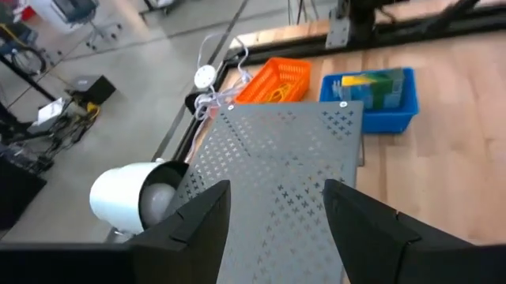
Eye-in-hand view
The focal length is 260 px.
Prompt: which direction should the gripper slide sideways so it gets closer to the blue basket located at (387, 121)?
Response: right

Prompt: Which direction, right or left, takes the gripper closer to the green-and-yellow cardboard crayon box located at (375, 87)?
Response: right

